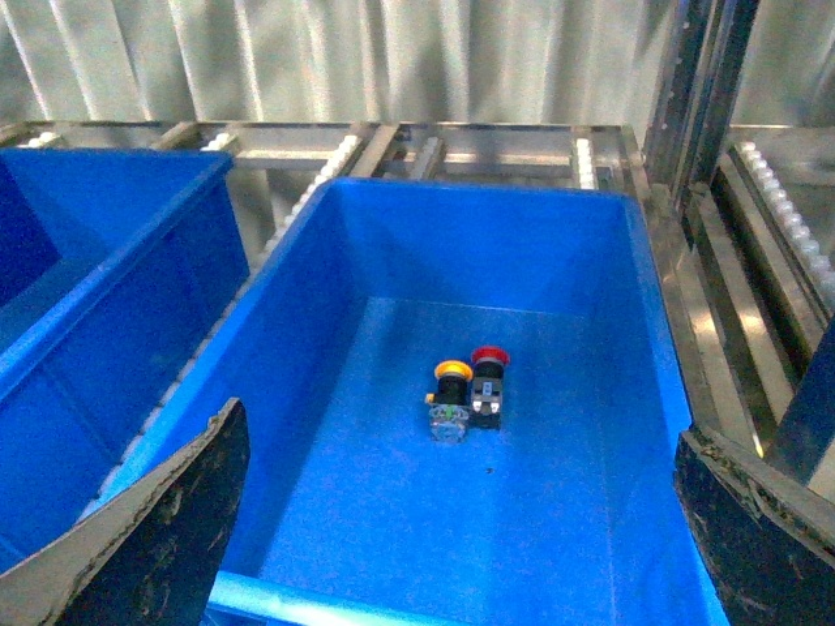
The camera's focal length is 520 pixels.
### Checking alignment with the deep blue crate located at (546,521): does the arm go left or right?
right

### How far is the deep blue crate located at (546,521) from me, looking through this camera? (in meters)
0.445 m

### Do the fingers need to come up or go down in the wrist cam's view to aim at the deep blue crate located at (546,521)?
down

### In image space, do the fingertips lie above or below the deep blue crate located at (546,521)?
above

